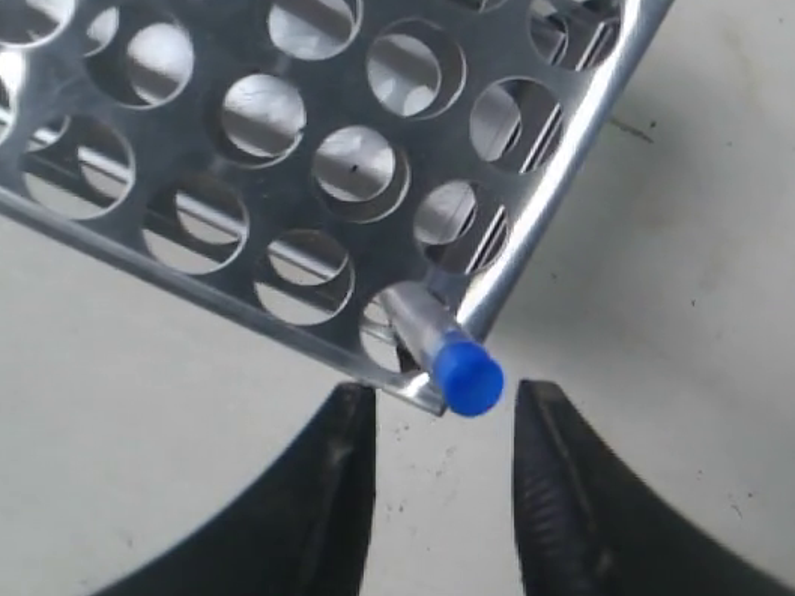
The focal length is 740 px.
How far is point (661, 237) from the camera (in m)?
0.27
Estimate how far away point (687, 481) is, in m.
0.28
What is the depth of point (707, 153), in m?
0.26
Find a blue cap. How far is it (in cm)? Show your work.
Position in the image: (469, 377)
Edges: (442, 350), (492, 406)
Apparent span = sqrt((492 - 442)^2 + (406 - 350)^2) = 75 px
Physical span: about 1.4 cm
Depth = focal length * physical span / apparent span = 740 * 1.4 / 75 = 13.8 cm
